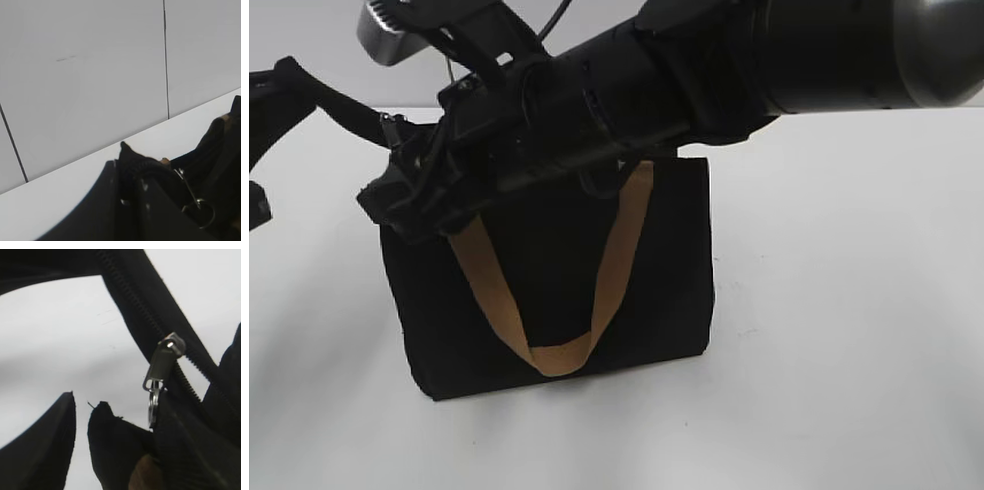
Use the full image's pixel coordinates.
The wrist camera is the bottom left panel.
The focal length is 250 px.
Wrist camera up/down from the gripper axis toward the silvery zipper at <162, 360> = up
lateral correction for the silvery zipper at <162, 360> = right
